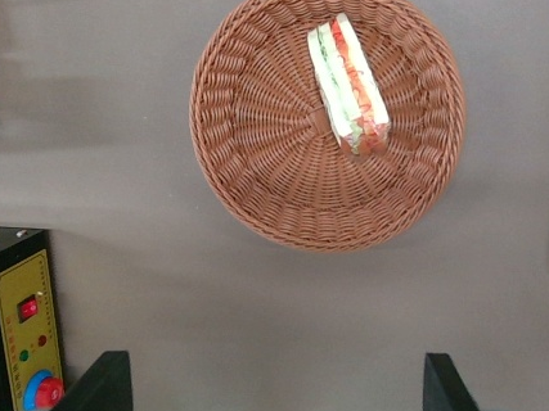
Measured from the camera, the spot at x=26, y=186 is 26 in away.
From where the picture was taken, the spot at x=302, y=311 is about 25 in away.
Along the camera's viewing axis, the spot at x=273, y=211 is 23 in out.
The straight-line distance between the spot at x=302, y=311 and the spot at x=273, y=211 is 6 in.
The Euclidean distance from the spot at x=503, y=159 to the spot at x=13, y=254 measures 23 in.
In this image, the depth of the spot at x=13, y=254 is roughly 24 in.
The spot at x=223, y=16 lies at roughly 23 in from the camera.
